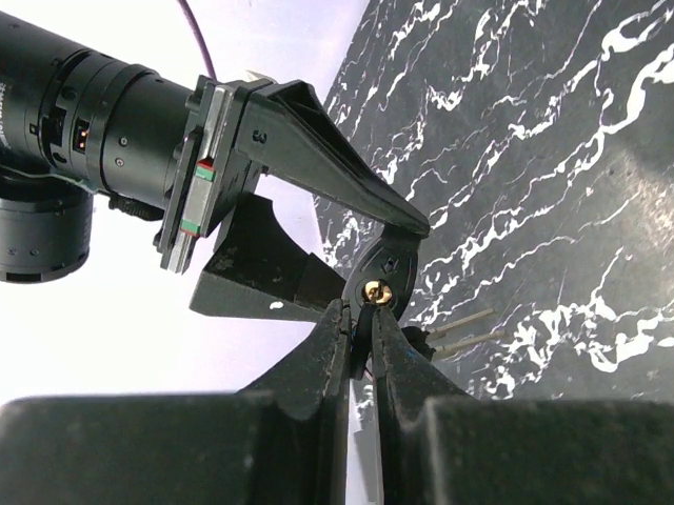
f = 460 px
Input: Pixel (388, 173) further away than pixel (484, 95)?
Output: yes
Input: Which is closer to the camera if you compare pixel (438, 280) and pixel (297, 452)? Tell me briefly.
Output: The nearer one is pixel (297, 452).
Input: Let me know whether pixel (284, 351) is farther from the camera than 10 inches.
Output: yes
